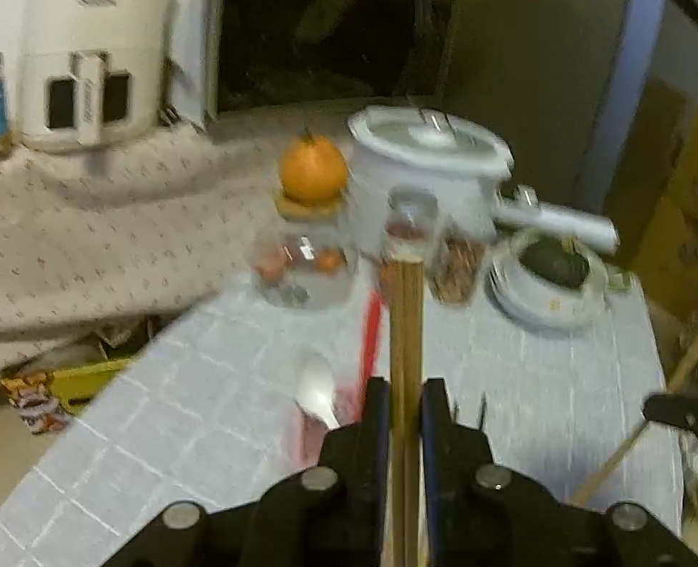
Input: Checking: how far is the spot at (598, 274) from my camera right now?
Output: 21.3 inches
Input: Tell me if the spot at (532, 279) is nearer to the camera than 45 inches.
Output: Yes
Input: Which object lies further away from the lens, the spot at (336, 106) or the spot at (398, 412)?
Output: The spot at (336, 106)
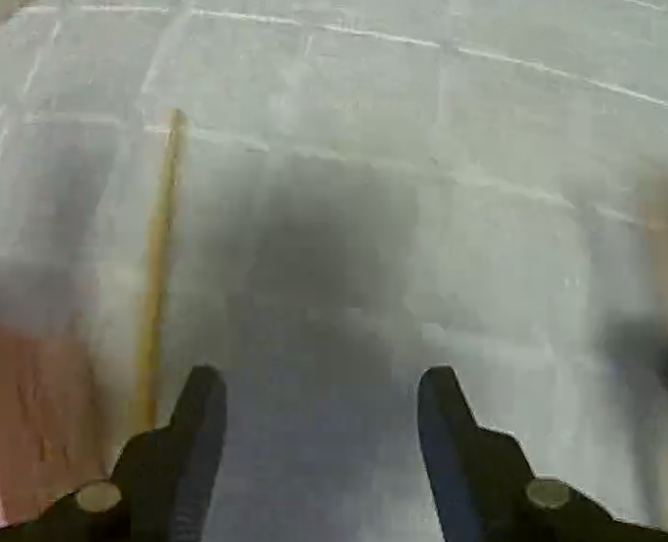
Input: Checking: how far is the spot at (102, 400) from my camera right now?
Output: 8.9 inches
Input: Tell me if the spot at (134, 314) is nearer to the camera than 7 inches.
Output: No
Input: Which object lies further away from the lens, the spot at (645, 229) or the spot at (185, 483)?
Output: The spot at (645, 229)
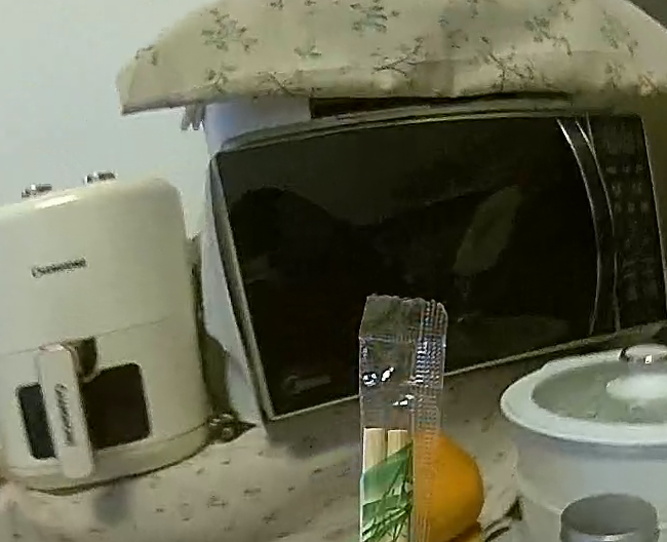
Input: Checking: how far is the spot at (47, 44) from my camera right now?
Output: 31.6 inches
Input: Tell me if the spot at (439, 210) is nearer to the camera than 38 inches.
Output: Yes
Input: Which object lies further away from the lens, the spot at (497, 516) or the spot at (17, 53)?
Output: The spot at (17, 53)
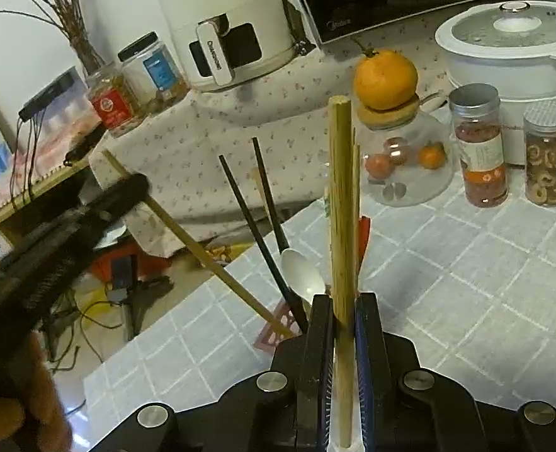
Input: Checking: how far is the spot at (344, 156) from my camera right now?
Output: 3.8 inches
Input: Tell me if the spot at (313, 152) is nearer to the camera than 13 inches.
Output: No
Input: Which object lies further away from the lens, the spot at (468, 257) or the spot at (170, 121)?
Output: The spot at (170, 121)
